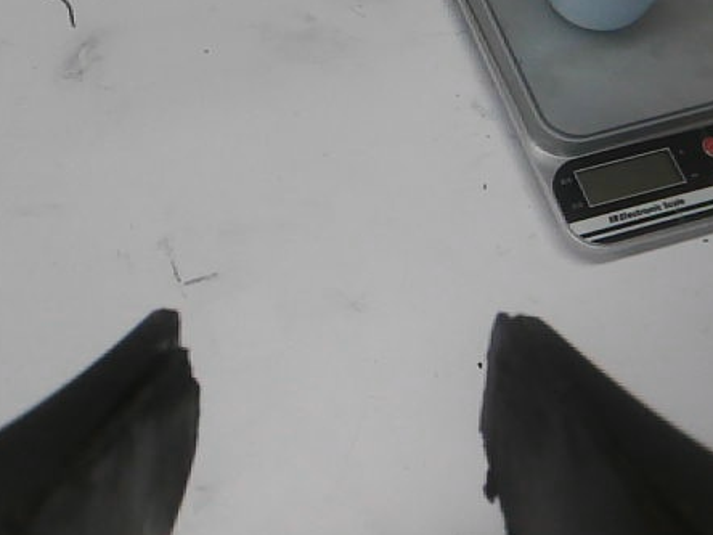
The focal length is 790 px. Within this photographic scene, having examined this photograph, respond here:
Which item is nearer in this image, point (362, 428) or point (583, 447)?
point (583, 447)

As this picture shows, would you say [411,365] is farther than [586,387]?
Yes

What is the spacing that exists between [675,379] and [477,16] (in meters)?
0.213

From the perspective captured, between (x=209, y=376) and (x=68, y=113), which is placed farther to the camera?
(x=68, y=113)

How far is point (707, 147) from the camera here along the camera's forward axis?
0.410m

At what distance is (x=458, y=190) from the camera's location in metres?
0.418

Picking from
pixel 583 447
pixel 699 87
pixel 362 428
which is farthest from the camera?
pixel 699 87

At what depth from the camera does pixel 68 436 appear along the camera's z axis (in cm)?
8.5

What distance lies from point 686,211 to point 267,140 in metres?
0.219

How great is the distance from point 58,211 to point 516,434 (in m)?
0.343

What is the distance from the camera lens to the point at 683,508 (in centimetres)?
7.4

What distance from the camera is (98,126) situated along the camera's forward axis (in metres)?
0.421

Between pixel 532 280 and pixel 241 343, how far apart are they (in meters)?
0.148

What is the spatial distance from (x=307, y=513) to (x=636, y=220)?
210 millimetres

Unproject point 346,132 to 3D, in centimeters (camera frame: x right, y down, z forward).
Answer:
(-0.6, -7.4, 42.7)

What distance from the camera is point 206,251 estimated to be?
398 millimetres

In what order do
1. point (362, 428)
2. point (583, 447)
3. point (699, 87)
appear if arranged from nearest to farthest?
point (583, 447) < point (362, 428) < point (699, 87)

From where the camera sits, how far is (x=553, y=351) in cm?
10.5

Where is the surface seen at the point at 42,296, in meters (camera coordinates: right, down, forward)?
(-0.152, 0.014, 0.386)

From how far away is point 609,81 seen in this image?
404mm

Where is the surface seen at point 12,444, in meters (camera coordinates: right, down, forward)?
(-0.035, 0.018, 0.083)

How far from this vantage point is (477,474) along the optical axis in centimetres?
36.7

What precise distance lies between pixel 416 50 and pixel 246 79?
0.100 metres
